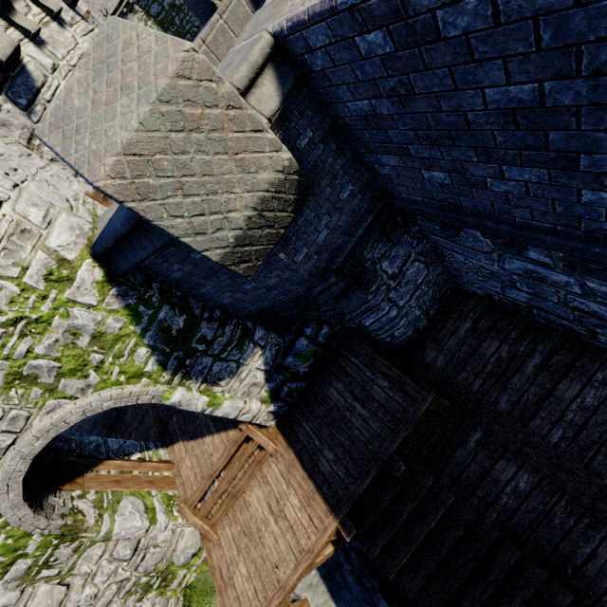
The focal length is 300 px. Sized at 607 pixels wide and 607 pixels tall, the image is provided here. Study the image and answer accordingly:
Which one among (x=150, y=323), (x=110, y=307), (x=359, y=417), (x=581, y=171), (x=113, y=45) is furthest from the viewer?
(x=359, y=417)

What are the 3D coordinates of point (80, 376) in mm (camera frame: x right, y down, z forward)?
(-3450, 1121, 4688)

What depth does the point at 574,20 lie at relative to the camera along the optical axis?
150 centimetres

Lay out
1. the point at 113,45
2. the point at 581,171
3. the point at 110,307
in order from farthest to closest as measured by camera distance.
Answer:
the point at 110,307
the point at 113,45
the point at 581,171

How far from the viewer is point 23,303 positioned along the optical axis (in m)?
3.92

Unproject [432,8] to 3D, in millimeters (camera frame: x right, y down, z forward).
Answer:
(793, -1809, 1858)

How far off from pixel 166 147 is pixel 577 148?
9.94 feet

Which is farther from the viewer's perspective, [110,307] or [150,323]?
[150,323]

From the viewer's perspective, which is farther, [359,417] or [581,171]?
[359,417]

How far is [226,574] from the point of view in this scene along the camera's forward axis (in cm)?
646

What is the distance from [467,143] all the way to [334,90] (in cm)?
148

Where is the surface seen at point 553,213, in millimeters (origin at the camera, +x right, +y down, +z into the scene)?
(2248, -806, 2730)

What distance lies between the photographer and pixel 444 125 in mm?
2633

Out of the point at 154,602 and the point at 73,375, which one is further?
the point at 154,602

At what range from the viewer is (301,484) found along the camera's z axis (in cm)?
620

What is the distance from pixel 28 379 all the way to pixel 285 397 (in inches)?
178

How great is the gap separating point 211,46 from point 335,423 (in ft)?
27.3

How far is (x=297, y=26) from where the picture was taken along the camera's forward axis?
2.70 metres

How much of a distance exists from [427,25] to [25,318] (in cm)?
530

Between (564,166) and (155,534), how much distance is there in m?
9.27

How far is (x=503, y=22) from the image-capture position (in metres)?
1.69

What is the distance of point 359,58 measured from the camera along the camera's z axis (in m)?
2.57

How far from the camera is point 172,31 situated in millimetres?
29781
